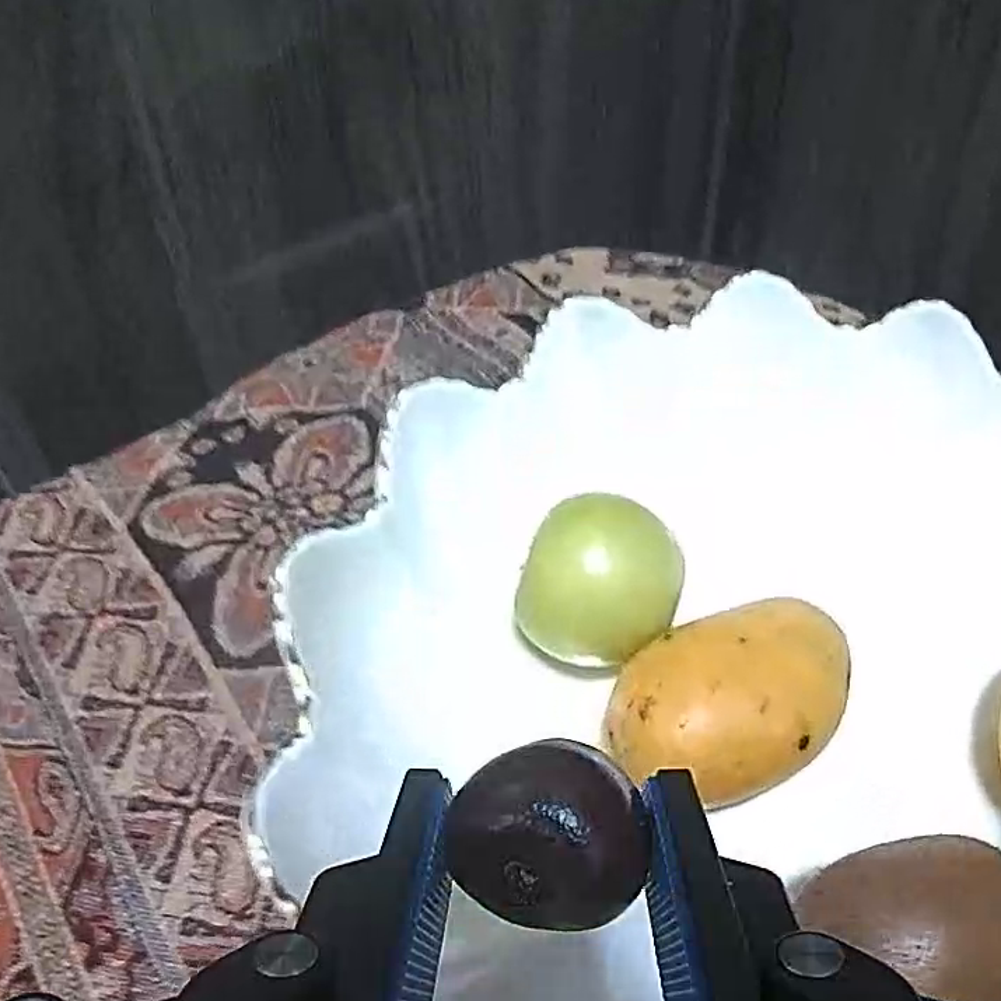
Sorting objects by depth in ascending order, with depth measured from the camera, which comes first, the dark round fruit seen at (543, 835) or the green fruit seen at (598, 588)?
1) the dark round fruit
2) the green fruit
1
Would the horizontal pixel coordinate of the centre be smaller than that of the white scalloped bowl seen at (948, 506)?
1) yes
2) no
1
